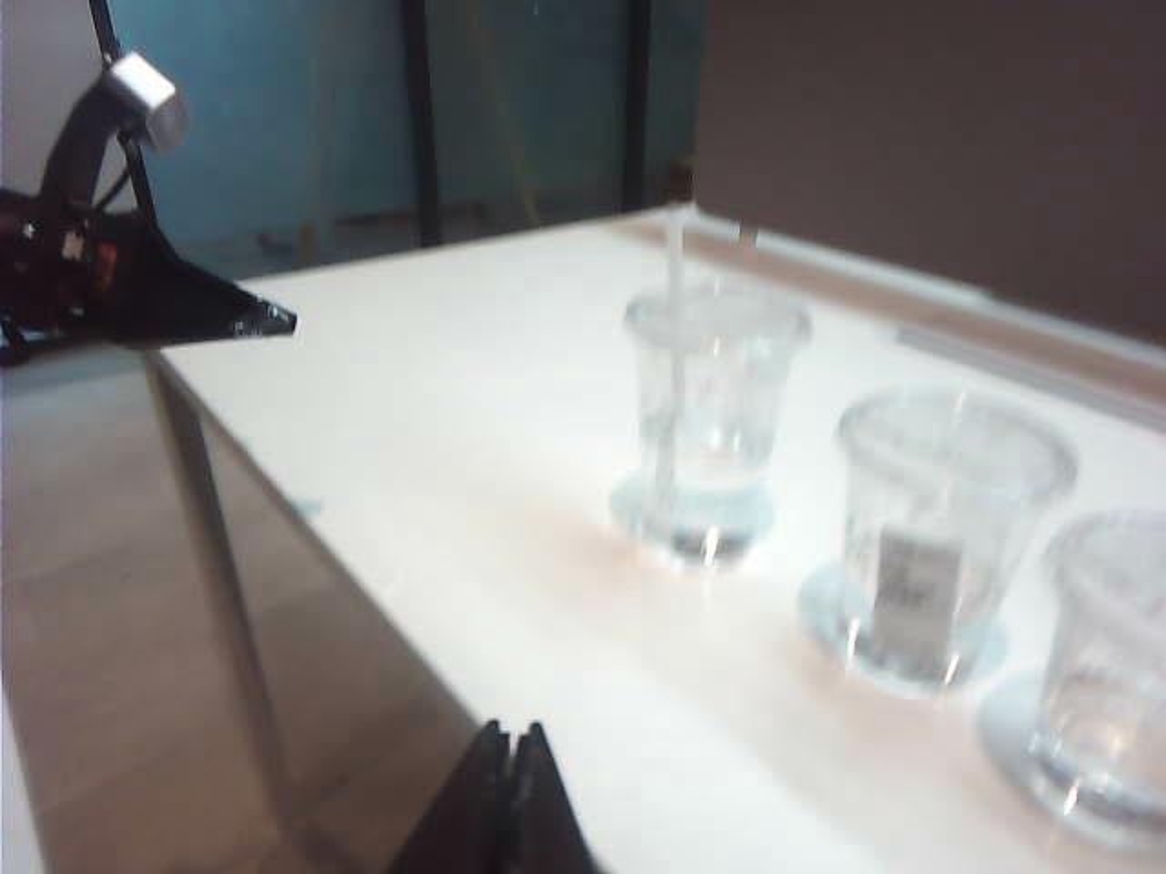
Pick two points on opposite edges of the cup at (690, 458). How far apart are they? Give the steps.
Physical span ≈ 15.7 cm
Endpoints: (671, 557), (725, 280)
Span in the image = √((725 − 671)² + (557 − 280)²) = 282 px
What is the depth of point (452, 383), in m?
0.688
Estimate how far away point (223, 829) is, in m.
1.161
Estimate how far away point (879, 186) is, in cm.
90.5
